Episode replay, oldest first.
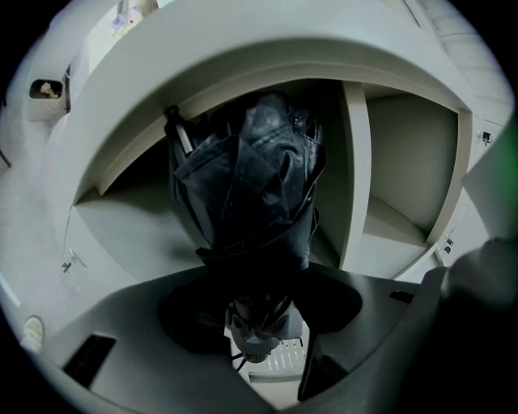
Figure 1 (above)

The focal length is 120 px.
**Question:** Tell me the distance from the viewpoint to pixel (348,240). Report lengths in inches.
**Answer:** about 5.1 in

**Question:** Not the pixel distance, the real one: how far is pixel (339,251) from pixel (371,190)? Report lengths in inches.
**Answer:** about 12.5 in

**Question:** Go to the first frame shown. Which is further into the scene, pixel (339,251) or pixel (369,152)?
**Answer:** pixel (339,251)

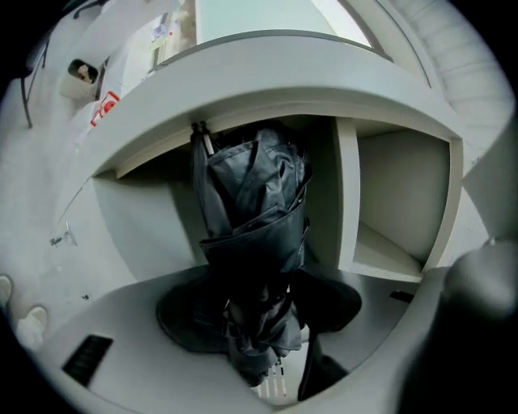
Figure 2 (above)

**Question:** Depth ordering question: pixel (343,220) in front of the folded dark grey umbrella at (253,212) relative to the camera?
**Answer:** no

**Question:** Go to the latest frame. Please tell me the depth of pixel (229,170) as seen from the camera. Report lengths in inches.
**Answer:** about 2.5 in

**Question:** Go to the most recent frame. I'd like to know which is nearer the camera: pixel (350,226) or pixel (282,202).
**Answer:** pixel (282,202)

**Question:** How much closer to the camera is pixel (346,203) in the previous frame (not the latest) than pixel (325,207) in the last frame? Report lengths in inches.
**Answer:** 1.3 in

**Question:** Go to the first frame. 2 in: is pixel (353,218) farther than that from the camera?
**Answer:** yes

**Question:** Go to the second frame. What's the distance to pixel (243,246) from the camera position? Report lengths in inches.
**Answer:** about 2.5 in

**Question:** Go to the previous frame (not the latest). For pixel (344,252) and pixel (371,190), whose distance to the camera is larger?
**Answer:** pixel (371,190)

